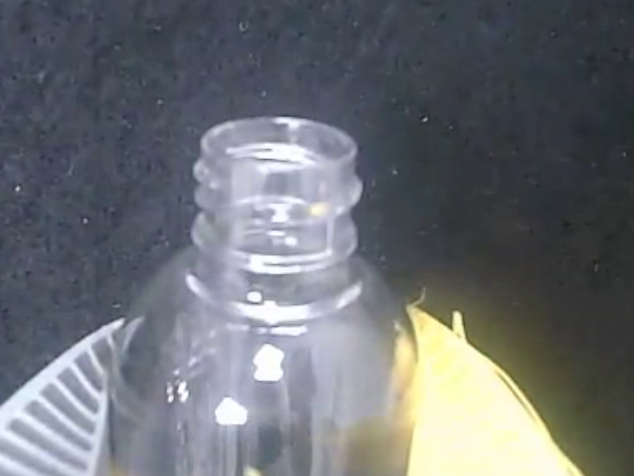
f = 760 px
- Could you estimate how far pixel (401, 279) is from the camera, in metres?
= 0.166
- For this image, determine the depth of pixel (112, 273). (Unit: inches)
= 6.1
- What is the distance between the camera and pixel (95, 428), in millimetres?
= 102
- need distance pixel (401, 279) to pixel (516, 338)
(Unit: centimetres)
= 2.9
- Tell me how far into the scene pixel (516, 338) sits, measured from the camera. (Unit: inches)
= 6.8
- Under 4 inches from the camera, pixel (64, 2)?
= no
